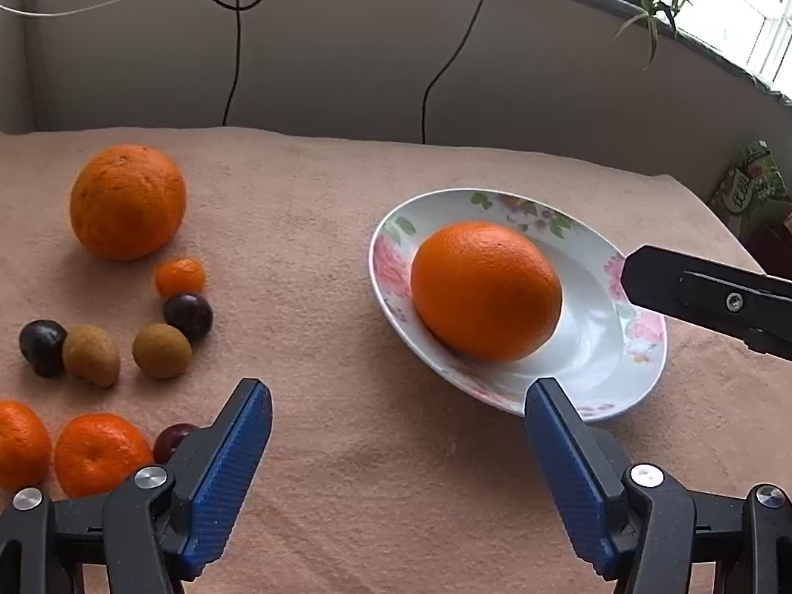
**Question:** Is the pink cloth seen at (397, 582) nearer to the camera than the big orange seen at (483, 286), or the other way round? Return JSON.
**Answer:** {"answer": "pink cloth"}

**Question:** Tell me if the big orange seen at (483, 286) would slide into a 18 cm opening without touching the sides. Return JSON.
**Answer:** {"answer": true}

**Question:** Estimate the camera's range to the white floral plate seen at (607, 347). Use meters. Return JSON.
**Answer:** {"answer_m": 0.244}

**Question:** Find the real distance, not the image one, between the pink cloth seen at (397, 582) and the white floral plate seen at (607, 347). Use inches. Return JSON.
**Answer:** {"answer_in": 6.9}

